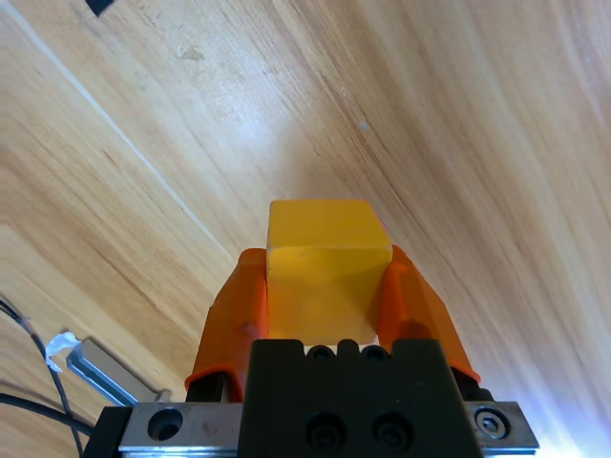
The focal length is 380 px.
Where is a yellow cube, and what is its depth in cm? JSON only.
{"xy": [329, 247], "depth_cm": 11.8}
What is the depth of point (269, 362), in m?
0.08
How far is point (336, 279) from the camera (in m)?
0.12
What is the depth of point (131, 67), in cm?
17.1
